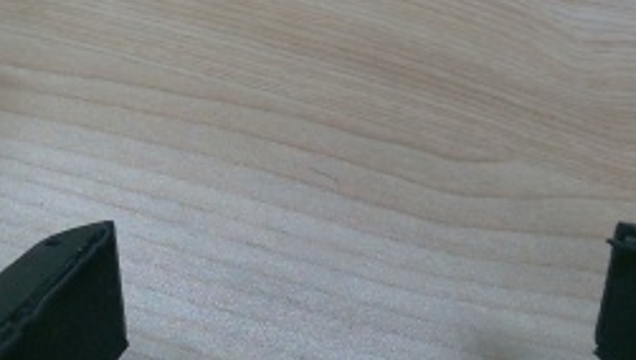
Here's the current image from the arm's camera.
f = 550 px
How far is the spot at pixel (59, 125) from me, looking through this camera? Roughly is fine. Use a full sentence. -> The scene depth at the spot at pixel (59, 125) is 0.14 metres.
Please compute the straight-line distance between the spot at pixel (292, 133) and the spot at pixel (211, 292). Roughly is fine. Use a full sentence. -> Measured point to point, the spot at pixel (292, 133) and the spot at pixel (211, 292) are 0.05 metres apart.
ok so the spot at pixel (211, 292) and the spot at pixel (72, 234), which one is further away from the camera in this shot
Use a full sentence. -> Comparing the spot at pixel (72, 234) and the spot at pixel (211, 292), the more distant object is the spot at pixel (211, 292).
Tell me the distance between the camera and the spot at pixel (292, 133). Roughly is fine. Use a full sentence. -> In camera coordinates, the spot at pixel (292, 133) has a depth of 0.14 metres.
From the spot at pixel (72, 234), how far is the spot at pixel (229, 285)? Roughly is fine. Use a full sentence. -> The straight-line distance between the spot at pixel (72, 234) and the spot at pixel (229, 285) is 0.05 metres.
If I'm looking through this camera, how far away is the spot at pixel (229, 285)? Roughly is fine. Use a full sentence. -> Seen from the camera, the spot at pixel (229, 285) lies at a depth of 0.12 metres.
